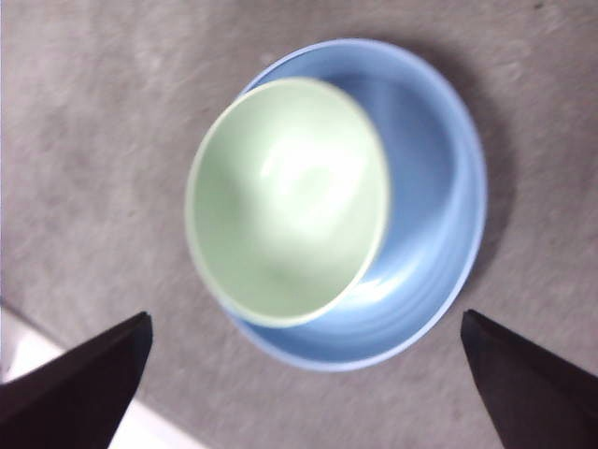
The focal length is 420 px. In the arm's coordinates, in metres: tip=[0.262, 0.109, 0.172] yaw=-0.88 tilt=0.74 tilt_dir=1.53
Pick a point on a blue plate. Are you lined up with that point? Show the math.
Blue plate: at (418, 273)
Going straight down, the gripper lands at: (437, 297)
Gap right in the image ≈ -0.017 m
Gap up in the image ≈ 0.013 m
Image right, in the arm's axes = (cos(yaw), sin(yaw)) = (cos(-0.88), sin(-0.88)) = (0.637, -0.771)
Image up, in the arm's axes = (-sin(yaw), cos(yaw)) = (0.771, 0.637)
Move = gap right × image right + gap up × image up = -0.017 × (0.637, -0.771) + 0.013 × (0.771, 0.637) = (-0.001, 0.021) m
New position = tip + move = (0.262, 0.109) + (-0.001, 0.021) = (0.261, 0.130) m
Length of the move = √((-0.001)² + 0.021²) = 0.021 m
Lined up (within 0.02 m)? 0.021 ≥ 0.02, so no
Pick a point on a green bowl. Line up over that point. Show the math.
Green bowl: at (287, 198)
Going straight down, the gripper lands at: (437, 297)
Gap right in the image ≈ -0.107 m
Gap up in the image ≈ 0.064 m
Image right, in the arm's axes = (cos(yaw), sin(yaw)) = (cos(-0.88), sin(-0.88)) = (0.637, -0.771)
Image up, in the arm's axes = (-sin(yaw), cos(yaw)) = (0.771, 0.637)
Move = gap right × image right + gap up × image up = -0.107 × (0.637, -0.771) + 0.064 × (0.771, 0.637) = (-0.019, 0.123) m
New position = tip + move = (0.262, 0.109) + (-0.019, 0.123) = (0.243, 0.232) m
Length of the move = √((-0.019)² + 0.123²) = 0.124 m
Lined up before moving (within 0.02 m)? 0.124 ≥ 0.02, so no
